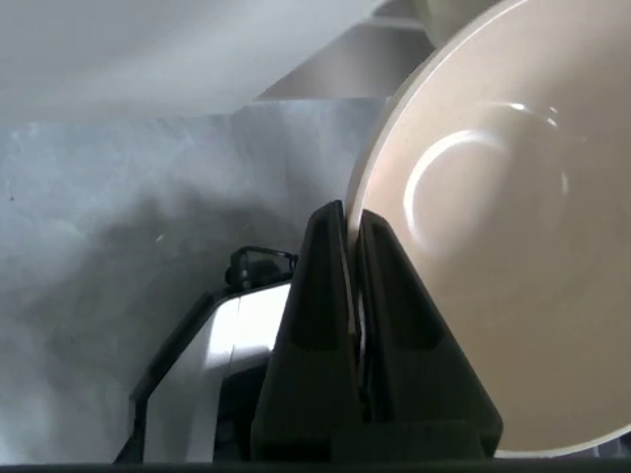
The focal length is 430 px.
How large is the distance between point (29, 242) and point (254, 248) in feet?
1.100

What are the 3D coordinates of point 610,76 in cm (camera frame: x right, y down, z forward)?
(10.8, -5.8, 15.5)

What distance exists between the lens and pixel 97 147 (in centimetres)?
64.7

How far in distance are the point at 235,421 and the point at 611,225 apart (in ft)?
1.650

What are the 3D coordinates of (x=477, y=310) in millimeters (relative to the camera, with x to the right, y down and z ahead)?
(69, 32, 180)

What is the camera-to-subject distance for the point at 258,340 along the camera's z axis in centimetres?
54.7

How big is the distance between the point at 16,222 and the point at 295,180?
0.449 meters

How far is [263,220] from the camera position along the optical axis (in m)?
0.789

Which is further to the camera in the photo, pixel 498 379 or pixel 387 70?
pixel 387 70

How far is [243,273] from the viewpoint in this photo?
0.562 metres

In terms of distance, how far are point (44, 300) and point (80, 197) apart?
162 mm

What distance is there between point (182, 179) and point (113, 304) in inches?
9.02

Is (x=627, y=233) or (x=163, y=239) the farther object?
(x=163, y=239)

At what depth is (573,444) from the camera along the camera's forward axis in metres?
0.148

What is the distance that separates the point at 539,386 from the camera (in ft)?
0.537

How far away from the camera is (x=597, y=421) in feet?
0.506

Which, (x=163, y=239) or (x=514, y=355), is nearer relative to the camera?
(x=514, y=355)

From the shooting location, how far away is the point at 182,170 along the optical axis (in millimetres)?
710

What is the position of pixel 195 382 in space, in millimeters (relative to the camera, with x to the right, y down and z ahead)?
(-146, 178, 514)

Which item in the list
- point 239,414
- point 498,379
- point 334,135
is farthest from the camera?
point 334,135

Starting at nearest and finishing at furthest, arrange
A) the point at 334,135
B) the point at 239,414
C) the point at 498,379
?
the point at 498,379 → the point at 239,414 → the point at 334,135

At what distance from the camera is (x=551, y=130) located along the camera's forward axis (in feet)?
0.572
